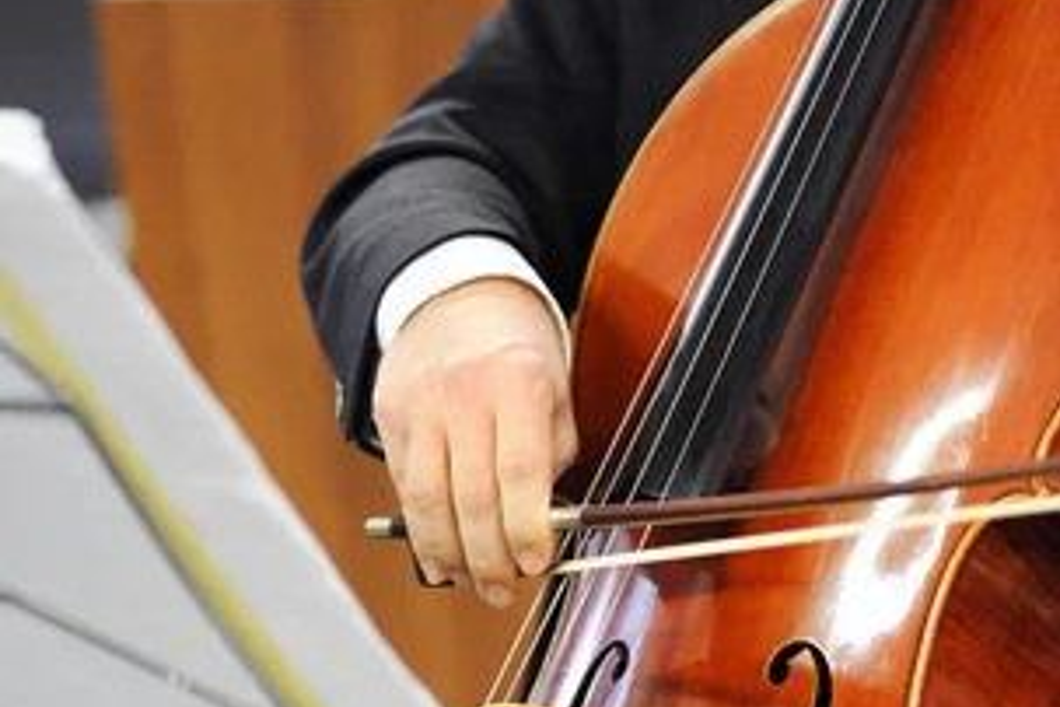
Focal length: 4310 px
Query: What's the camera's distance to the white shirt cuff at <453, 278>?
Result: around 2.07 metres
